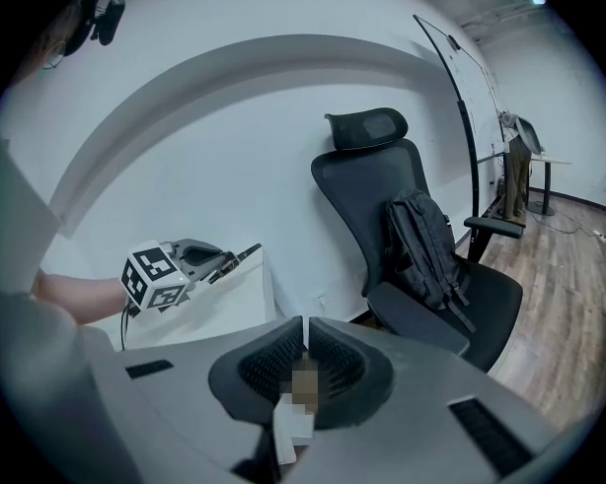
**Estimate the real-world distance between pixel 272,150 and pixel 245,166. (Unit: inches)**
Just about 5.0 in.

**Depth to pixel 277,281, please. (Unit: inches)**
The depth is 28.3 in.

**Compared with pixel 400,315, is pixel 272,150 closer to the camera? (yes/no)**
No

